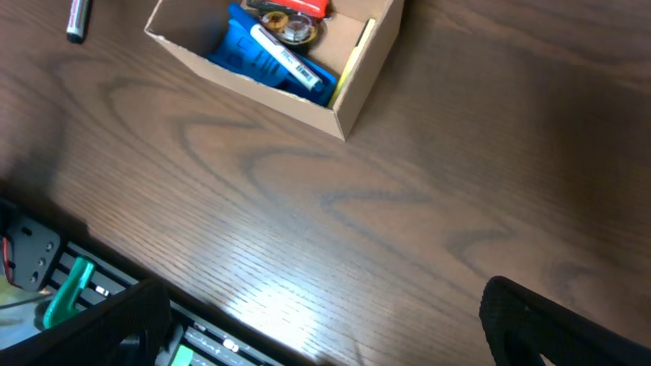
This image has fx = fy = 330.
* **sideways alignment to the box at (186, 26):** 140 millimeters left
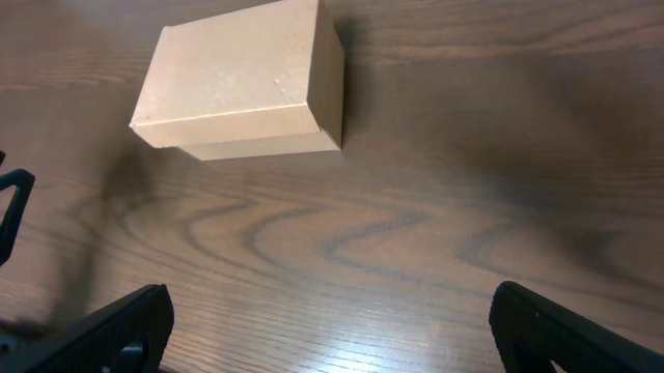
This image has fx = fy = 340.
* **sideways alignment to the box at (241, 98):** 81 millimeters left
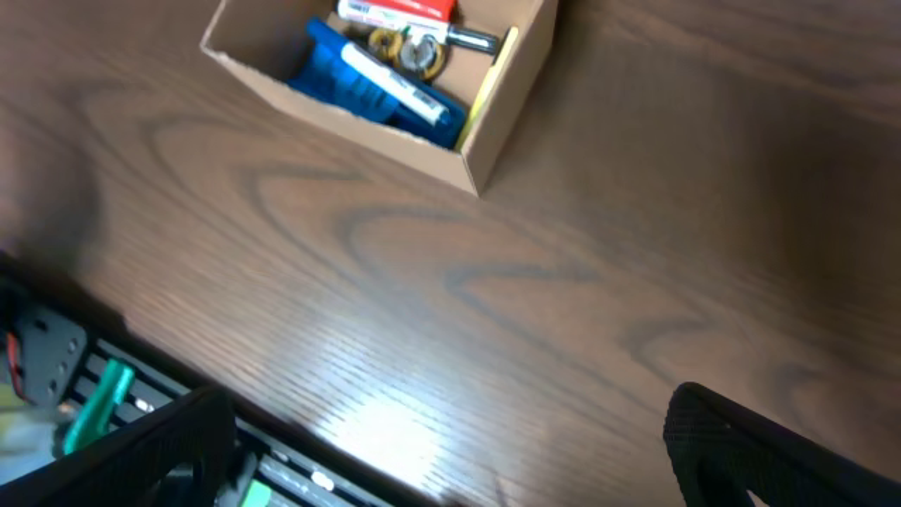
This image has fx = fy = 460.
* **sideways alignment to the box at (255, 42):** 141 millimeters left
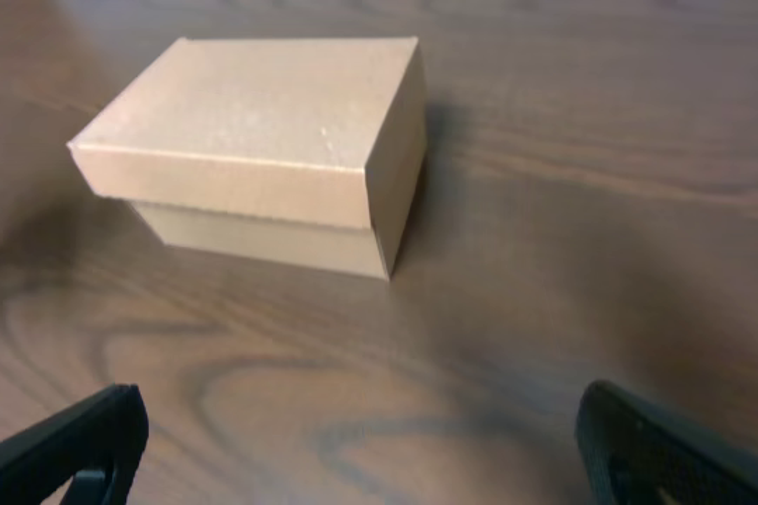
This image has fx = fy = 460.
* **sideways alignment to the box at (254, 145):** 57 millimeters left
